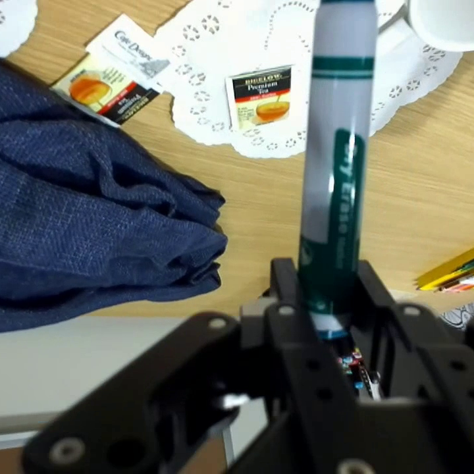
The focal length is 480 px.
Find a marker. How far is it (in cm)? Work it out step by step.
Pixel: (349, 132)
Endpoints: (305, 165), (365, 170)
Apparent size = √((365 − 305)² + (170 − 165)²) = 60 px
True size ≈ 1.7 cm
Depth = focal length × true size ÷ apparent size = 480 × 1.7 ÷ 60 = 13.6 cm
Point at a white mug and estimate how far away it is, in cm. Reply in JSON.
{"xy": [460, 25], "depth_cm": 24.8}
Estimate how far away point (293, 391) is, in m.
0.09
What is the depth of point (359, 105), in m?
0.13
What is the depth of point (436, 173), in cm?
57.0
